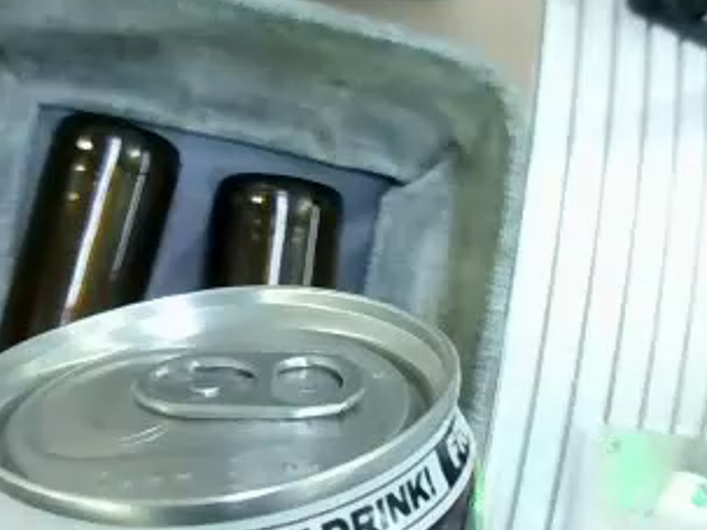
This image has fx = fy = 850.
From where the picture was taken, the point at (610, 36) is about 0.595 metres away.
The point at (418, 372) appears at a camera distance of 0.125 metres.
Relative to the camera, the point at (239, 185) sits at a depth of 0.330 metres.
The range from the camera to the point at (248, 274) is 0.327 metres.
